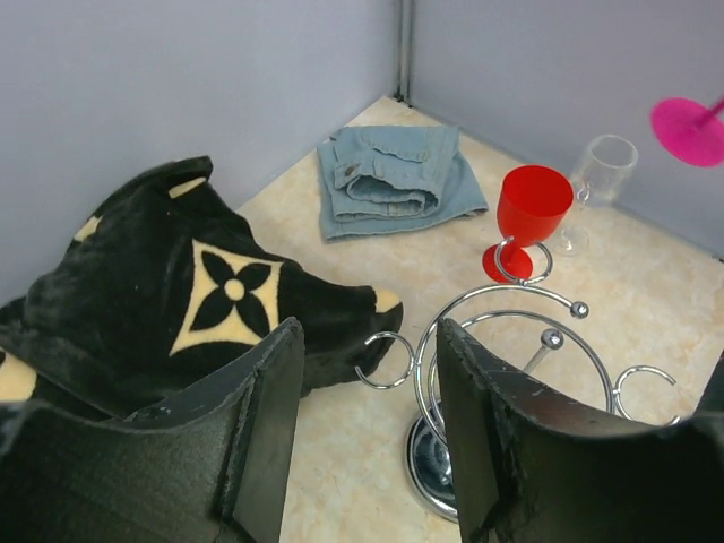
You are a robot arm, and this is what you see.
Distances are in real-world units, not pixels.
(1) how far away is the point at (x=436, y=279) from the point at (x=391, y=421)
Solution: 21.7 cm
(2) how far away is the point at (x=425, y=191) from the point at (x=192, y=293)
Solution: 40.2 cm
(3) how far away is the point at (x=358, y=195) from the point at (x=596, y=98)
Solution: 40.3 cm
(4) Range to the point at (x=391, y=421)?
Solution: 54.9 cm
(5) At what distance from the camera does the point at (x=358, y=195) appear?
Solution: 70.2 cm
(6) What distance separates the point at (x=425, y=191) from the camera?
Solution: 69.4 cm
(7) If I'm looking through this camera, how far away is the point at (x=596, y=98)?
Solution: 68.6 cm
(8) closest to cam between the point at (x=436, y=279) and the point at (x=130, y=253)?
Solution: the point at (x=130, y=253)
